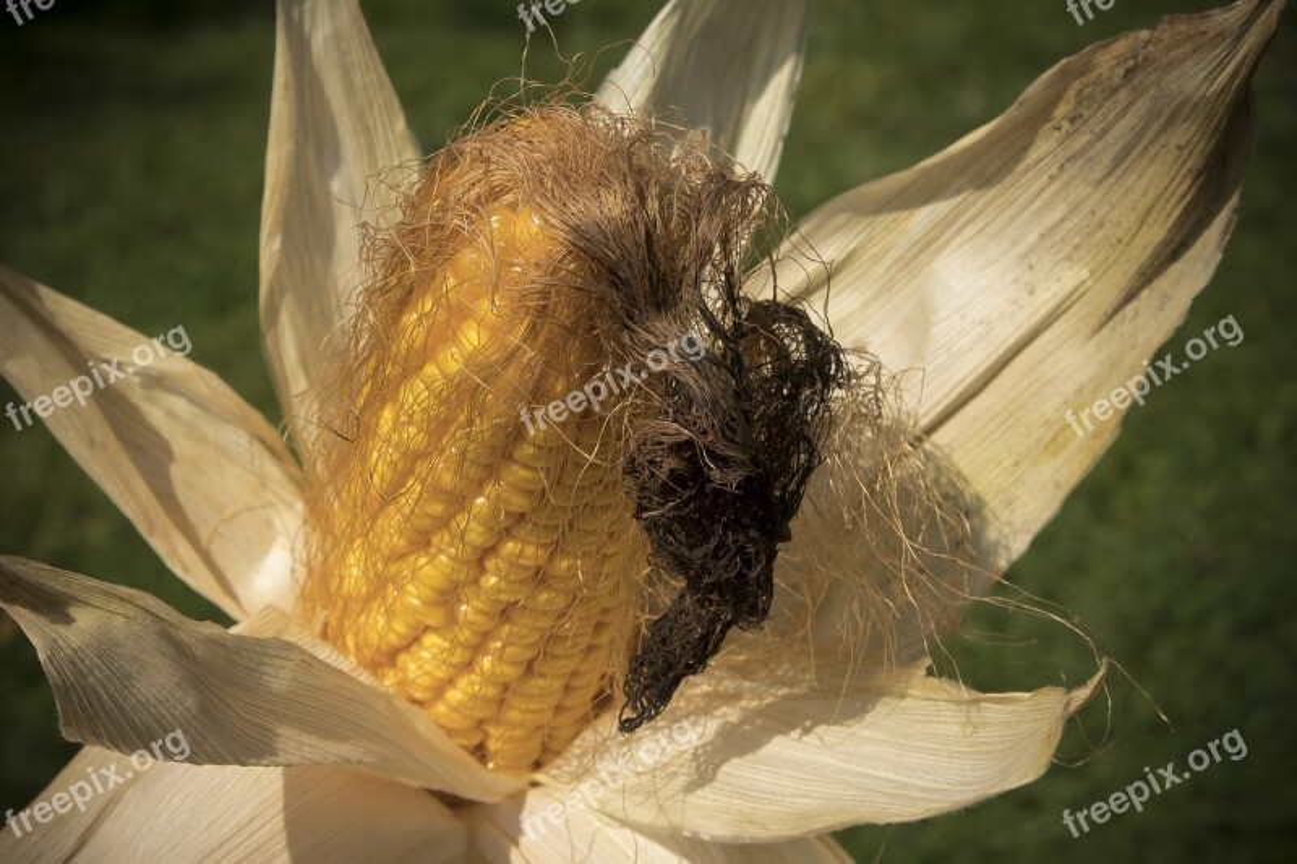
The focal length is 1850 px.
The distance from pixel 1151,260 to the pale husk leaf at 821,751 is 11.1 centimetres.
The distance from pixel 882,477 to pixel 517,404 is 7.7 centimetres.
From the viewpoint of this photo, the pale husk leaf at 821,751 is 31.7 centimetres away.
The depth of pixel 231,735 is 27.6 centimetres.
